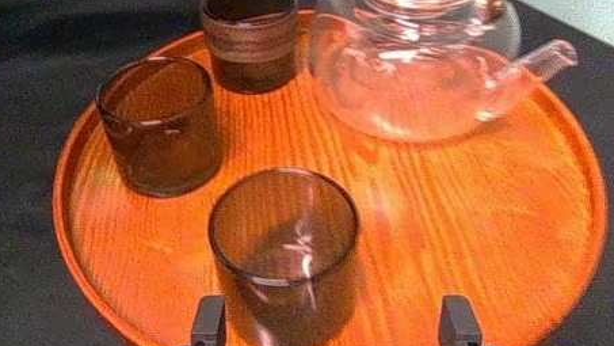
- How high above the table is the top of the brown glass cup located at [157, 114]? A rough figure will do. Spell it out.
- six centimetres
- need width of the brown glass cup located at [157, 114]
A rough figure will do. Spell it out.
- six centimetres
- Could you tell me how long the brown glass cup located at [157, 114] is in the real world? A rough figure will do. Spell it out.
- nine centimetres
